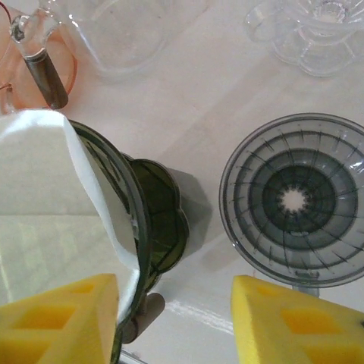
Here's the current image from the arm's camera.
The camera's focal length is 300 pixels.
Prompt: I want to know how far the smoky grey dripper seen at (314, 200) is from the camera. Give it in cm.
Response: 24.5

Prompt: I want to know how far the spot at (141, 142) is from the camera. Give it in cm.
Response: 30.3

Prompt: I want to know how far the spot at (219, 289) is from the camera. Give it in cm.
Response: 27.4

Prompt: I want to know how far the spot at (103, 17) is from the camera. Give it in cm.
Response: 32.4

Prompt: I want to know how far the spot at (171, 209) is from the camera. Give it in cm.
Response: 18.9

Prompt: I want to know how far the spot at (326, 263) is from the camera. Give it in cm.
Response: 19.0

